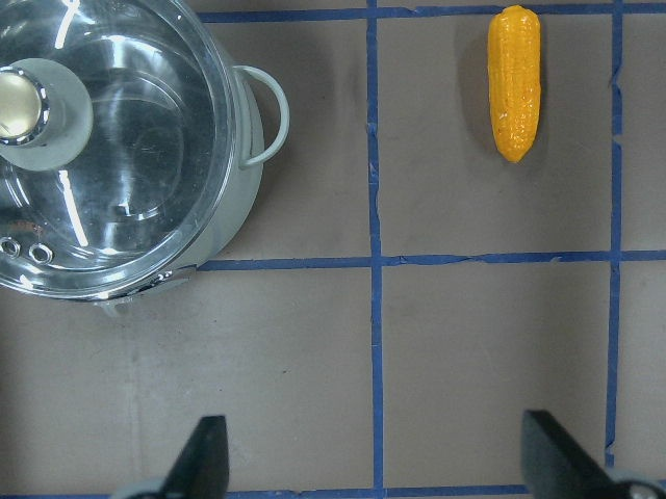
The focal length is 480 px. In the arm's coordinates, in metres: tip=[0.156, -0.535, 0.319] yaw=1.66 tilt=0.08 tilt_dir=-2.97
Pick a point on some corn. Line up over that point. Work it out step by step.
Corn: at (514, 84)
Spot straight below the gripper: (351, 304)
Offset right in the picture ≈ 0.147 m
Offset up in the picture ≈ 0.200 m
Picture right, in the arm's axes = (cos(yaw), sin(yaw)) = (cos(1.66), sin(1.66)) = (-0.089, 0.996)
Picture up, in the arm's axes = (-sin(yaw), cos(yaw)) = (-0.996, -0.089)
Move = offset right * picture right + offset up * picture up = 0.147 * (-0.089, 0.996) + 0.200 * (-0.996, -0.089) = (-0.212, 0.129) m
New position = tip + move = (0.156, -0.535) + (-0.212, 0.129) = (-0.056, -0.406) m
Distance to move = sqrt((-0.212)^2 + 0.129^2) = 0.248 m
Already lined up (within 0.02 m)? 0.248 >= 0.02, so no
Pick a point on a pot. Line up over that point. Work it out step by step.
Pot: at (240, 198)
Spot straight below the gripper: (351, 304)
Offset right in the picture ≈ -0.088 m
Offset up in the picture ≈ 0.098 m
Picture right, in the arm's axes = (cos(yaw), sin(yaw)) = (cos(1.66), sin(1.66)) = (-0.089, 0.996)
Picture up, in the arm's axes = (-sin(yaw), cos(yaw)) = (-0.996, -0.089)
Move = offset right * picture right + offset up * picture up = -0.088 * (-0.089, 0.996) + 0.098 * (-0.996, -0.089) = (-0.090, -0.096) m
New position = tip + move = (0.156, -0.535) + (-0.090, -0.096) = (0.066, -0.631) m
Distance to move = sqrt((-0.090)^2 + (-0.096)^2) = 0.132 m
Already lined up (within 0.02 m)? 0.132 >= 0.02, so no
